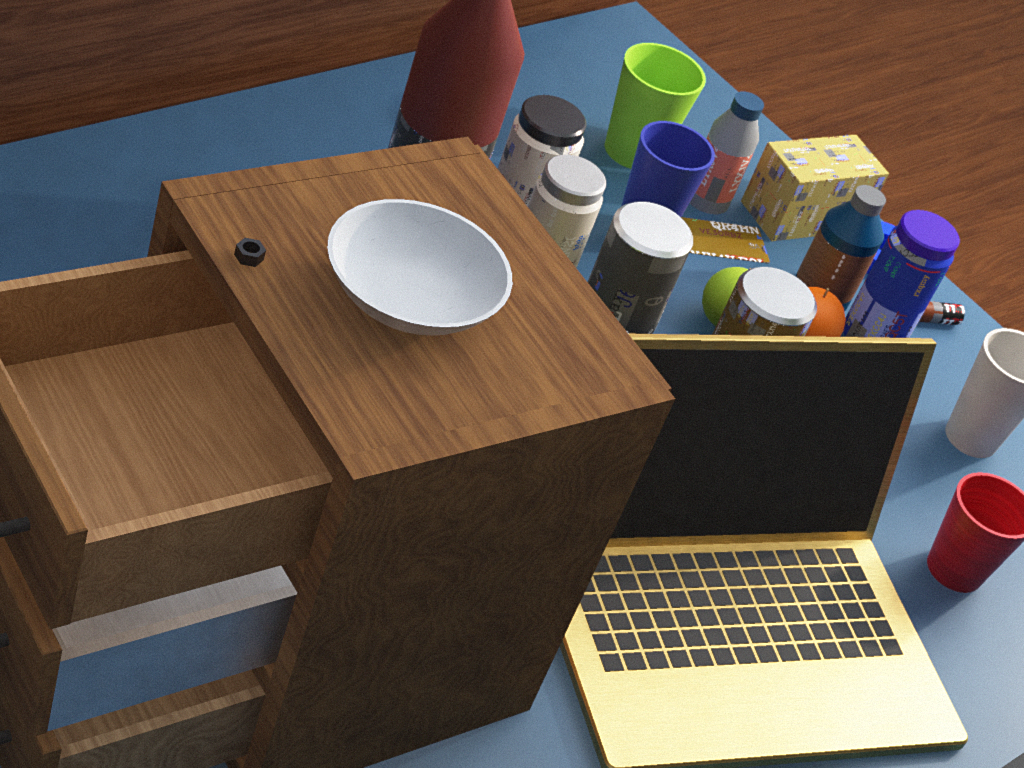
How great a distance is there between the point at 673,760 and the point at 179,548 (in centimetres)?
47.6

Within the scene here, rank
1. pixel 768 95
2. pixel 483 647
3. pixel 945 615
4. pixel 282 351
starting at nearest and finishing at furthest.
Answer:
pixel 282 351
pixel 483 647
pixel 945 615
pixel 768 95

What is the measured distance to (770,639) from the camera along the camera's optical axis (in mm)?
1504

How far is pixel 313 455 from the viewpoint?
120.9 cm

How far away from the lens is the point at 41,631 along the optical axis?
1.084 metres

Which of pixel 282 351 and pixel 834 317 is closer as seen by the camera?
pixel 282 351

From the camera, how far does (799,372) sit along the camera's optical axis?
1500 mm

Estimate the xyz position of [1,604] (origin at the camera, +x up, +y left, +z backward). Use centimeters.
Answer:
(-12.9, 29.9, -111.9)

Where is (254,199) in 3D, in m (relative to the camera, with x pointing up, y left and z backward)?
(0.117, 0.164, -1.213)

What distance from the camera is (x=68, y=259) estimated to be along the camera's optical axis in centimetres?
161.2

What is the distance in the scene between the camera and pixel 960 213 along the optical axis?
11.886ft

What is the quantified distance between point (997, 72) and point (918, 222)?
245.4cm

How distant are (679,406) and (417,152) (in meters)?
0.318

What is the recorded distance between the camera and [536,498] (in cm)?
118.5

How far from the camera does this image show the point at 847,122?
3745 mm

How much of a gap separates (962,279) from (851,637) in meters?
2.053

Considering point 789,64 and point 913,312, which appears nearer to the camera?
point 913,312
